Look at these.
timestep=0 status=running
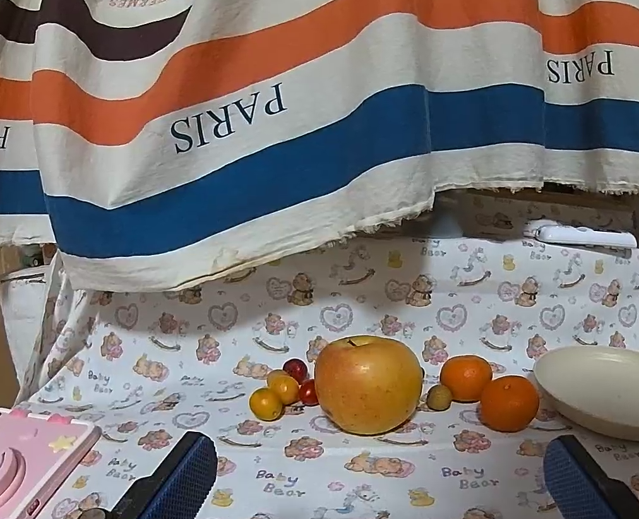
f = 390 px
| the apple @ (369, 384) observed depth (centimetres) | 27.2 |
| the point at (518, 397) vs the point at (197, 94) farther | point at (197, 94) |
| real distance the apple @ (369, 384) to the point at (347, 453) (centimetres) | 5.7 |
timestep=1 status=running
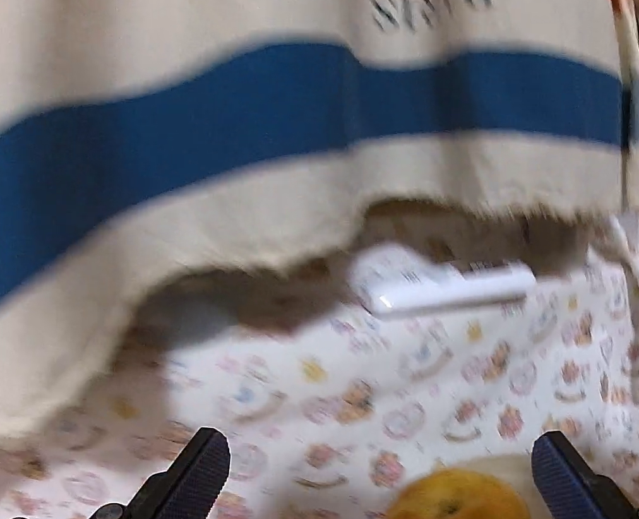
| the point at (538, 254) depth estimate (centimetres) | 35.0 |
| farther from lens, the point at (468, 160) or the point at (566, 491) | point at (468, 160) |
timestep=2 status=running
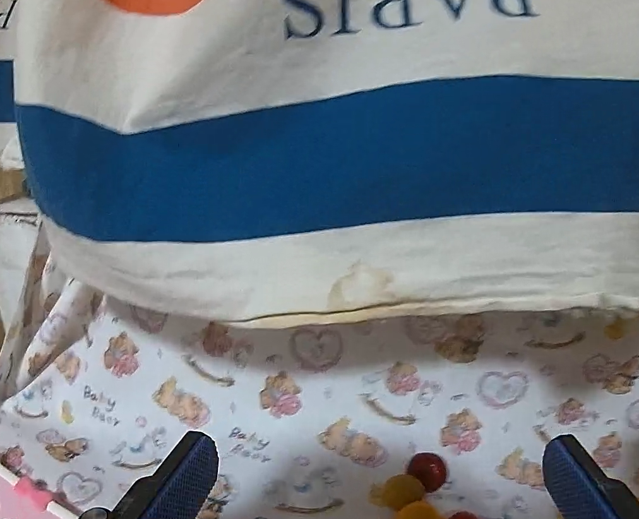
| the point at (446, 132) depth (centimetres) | 15.9 |
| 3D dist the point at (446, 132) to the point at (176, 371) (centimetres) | 24.0 |
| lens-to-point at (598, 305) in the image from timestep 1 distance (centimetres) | 33.8 |
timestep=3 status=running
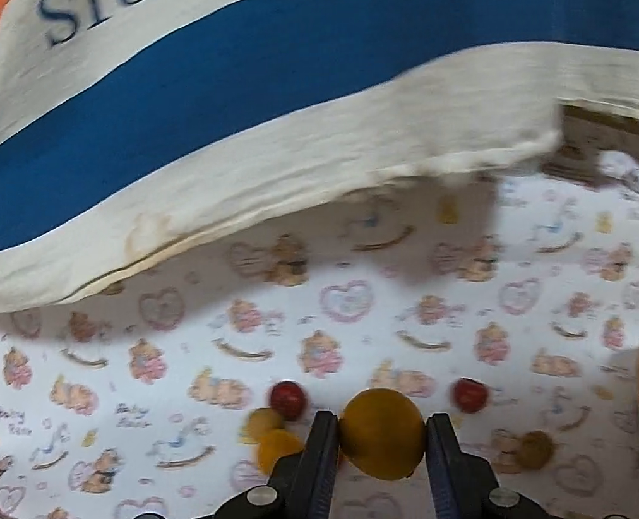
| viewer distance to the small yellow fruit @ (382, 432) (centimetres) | 10.0 |
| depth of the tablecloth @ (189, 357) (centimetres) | 26.7 |
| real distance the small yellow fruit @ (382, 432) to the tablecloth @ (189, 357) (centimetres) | 20.4 |
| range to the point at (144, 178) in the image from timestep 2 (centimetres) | 17.8 |
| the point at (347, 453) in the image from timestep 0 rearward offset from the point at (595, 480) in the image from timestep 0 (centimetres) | 20.5 |
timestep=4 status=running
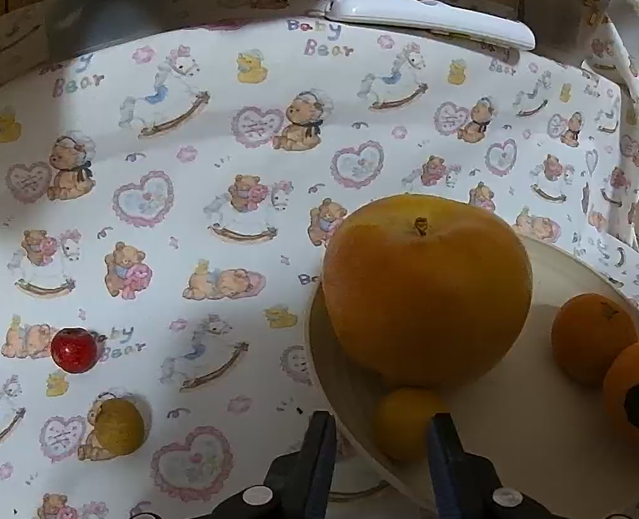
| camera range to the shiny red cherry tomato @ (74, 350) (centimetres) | 16.5 |
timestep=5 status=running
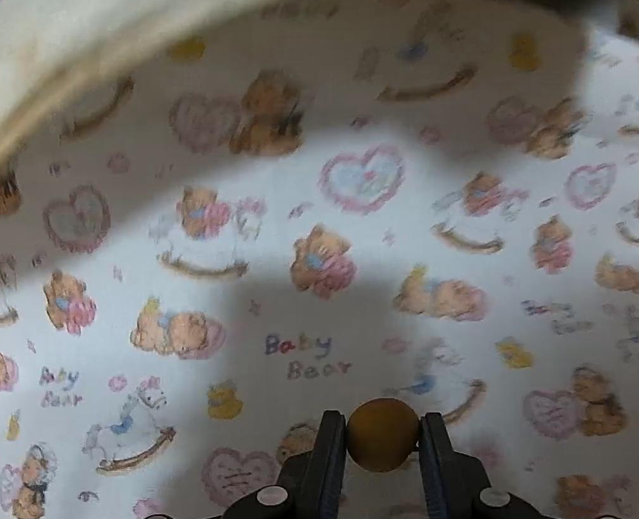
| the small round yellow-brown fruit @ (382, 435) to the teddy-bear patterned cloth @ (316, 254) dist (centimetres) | 9.7 |
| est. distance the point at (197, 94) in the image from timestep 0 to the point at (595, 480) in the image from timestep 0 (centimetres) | 41.9 |
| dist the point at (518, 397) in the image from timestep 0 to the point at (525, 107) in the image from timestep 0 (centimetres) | 28.5 |
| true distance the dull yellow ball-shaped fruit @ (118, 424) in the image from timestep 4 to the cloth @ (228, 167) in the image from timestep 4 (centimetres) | 14.5 |
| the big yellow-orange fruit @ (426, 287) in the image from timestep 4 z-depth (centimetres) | 11.8 |
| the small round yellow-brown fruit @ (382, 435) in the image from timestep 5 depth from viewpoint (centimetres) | 10.4 |
